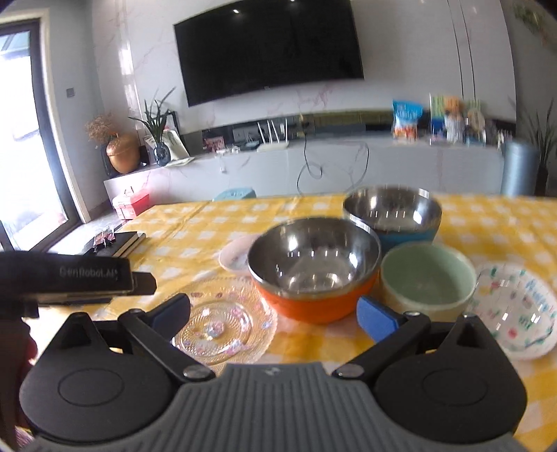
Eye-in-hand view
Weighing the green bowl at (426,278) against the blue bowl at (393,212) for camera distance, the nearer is the green bowl.
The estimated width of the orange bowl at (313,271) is 12.1 cm.
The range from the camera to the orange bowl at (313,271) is 26.8 cm.
